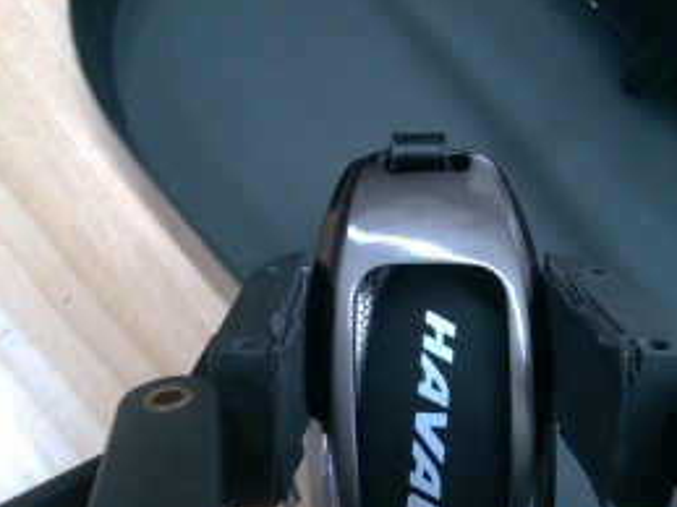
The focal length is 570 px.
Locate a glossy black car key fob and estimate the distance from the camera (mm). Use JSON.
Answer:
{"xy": [427, 356], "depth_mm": 85}

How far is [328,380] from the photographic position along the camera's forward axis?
8.7cm

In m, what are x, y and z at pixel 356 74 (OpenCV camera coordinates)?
(0.006, -0.059, 0.187)

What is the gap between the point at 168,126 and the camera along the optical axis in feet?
0.601

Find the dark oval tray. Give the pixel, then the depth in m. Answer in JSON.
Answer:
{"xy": [257, 71], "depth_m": 0.187}

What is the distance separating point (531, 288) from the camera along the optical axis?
3.40 inches

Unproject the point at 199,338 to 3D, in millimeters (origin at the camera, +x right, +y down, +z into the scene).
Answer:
(-40, 25, 168)

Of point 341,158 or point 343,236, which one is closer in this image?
point 343,236

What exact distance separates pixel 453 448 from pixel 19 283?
5.61 inches

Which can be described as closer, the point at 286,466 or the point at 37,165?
the point at 286,466

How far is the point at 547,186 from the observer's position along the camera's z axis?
179 millimetres

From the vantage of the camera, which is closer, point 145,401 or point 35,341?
point 145,401

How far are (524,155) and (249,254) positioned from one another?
93 mm

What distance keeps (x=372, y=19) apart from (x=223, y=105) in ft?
0.190

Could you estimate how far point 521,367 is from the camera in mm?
83

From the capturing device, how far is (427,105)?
0.185 m

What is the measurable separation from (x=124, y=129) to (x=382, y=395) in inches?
5.25

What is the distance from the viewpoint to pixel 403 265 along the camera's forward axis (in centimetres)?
8.7

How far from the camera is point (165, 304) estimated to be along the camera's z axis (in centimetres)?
17.0
